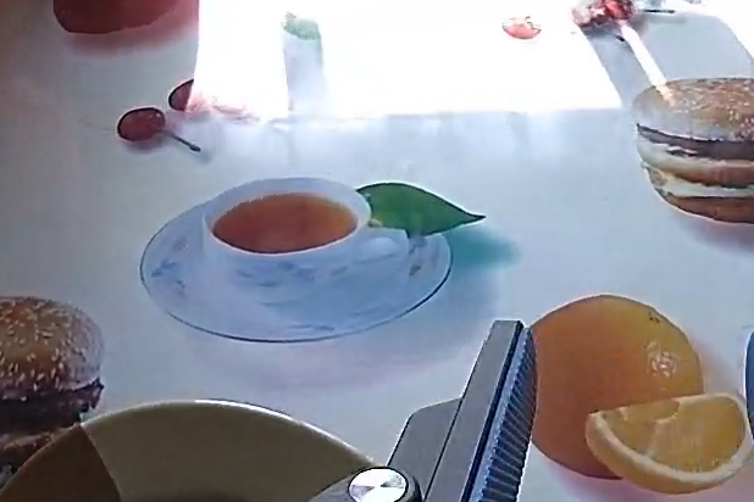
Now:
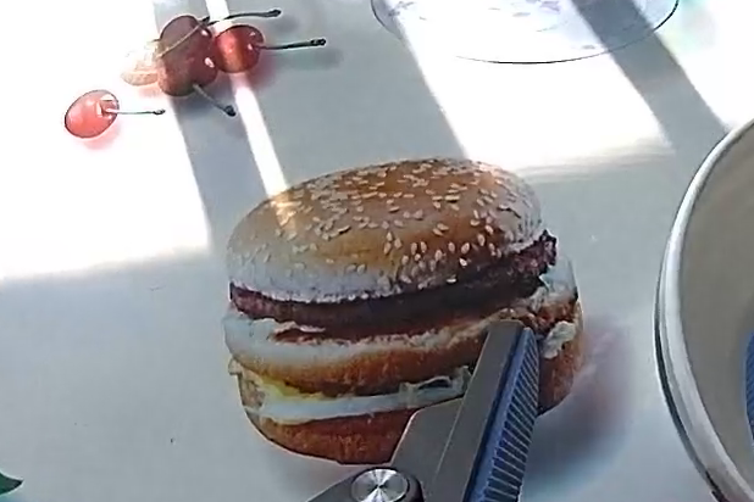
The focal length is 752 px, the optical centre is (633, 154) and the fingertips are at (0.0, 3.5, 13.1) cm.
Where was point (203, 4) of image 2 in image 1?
out of view
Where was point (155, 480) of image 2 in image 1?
[591, 222]
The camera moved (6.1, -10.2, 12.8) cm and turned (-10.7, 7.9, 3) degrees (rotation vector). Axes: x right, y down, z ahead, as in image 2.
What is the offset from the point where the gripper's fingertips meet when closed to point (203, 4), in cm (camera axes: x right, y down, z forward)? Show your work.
In image 1: out of view, so can't triangulate
Estimated depth ≈ 21.3 cm
Right of the camera ≈ -14.1 cm
Down from the camera ≈ -4.9 cm
From the fingertips = (right, down, depth) - fingertips = (-14.1, -4.9, 21.3) - (0.0, 3.5, 13.1) = (-14.1, -8.4, 8.2) cm
Would the fingertips close on that exact spot? no
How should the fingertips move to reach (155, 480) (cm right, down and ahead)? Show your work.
In image 1: (591, 222)
Lens distortion: too large to triangulate
Estimated depth ≈ 13.9 cm
Right of the camera ≈ -11.3 cm
Down from the camera ≈ 7.7 cm
From the fingertips = (right, down, depth) - fingertips = (-11.3, 7.7, 13.9) - (0.0, 3.5, 13.1) = (-11.3, 4.2, 0.8) cm
Would the fingertips close on that exact spot? no
